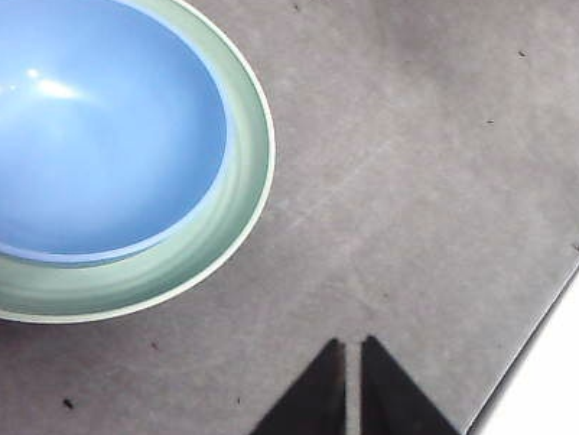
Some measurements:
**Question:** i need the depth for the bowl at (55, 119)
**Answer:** 34.6 cm

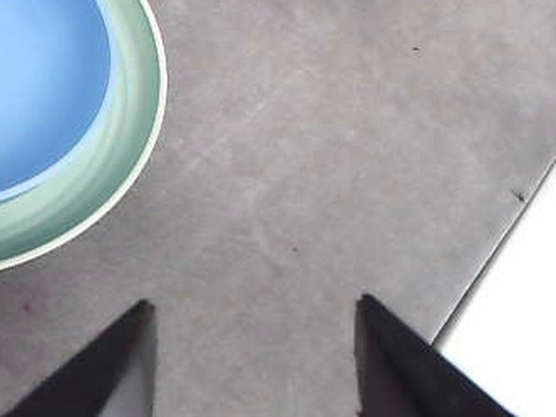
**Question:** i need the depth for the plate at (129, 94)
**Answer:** 33.8 cm

